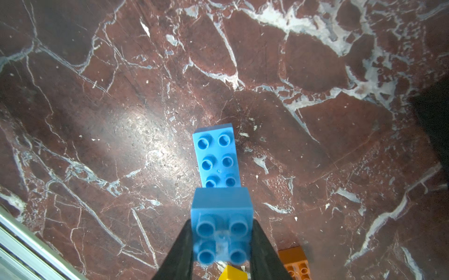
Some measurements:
The gripper is lined up with the blue square lego brick near (222,218) once it moves 0.0 cm to the right and 1.9 cm up.
